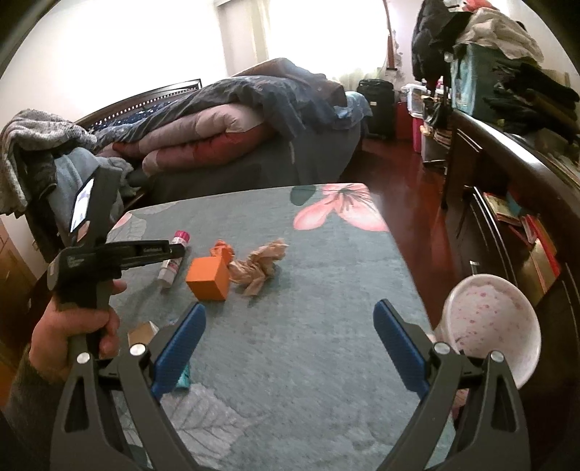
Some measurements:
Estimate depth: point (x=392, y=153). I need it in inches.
78.1 inches.
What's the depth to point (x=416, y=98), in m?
1.590 meters.
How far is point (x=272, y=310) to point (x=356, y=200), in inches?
9.2 inches.
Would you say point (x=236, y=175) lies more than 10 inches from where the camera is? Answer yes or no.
Yes.
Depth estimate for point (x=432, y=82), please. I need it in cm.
101.3 centimeters.
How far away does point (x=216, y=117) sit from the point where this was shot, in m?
0.486 meters.
